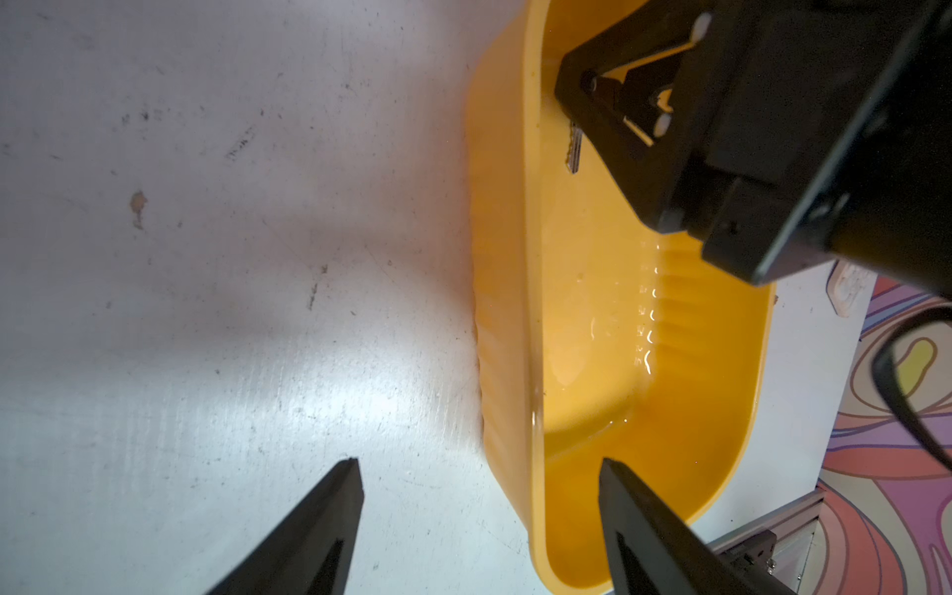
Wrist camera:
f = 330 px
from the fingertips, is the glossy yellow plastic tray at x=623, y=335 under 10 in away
yes
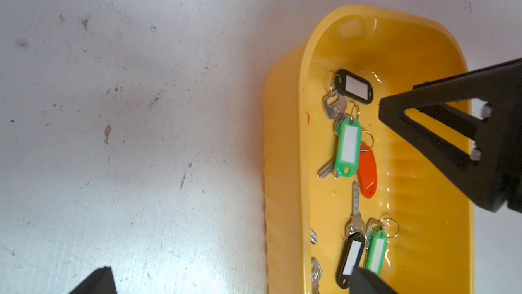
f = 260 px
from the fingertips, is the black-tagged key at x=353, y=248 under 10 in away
yes
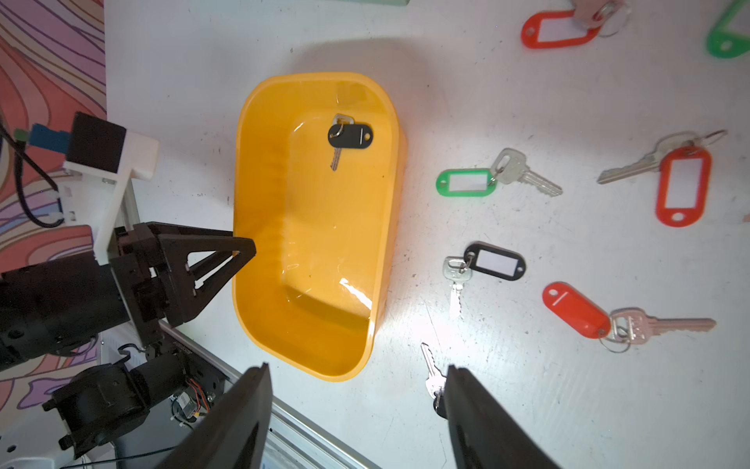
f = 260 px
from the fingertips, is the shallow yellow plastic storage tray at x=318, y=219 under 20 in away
yes
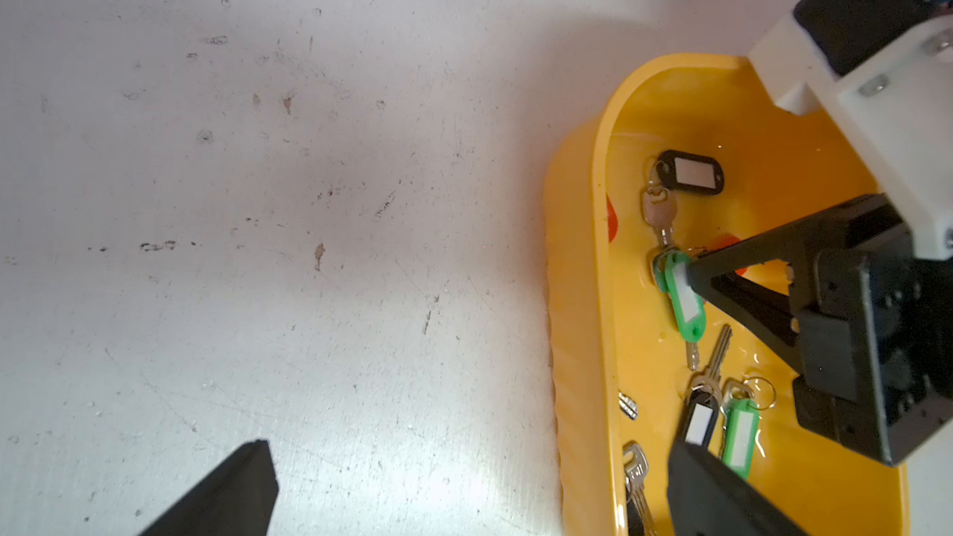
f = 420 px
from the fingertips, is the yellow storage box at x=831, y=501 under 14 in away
yes
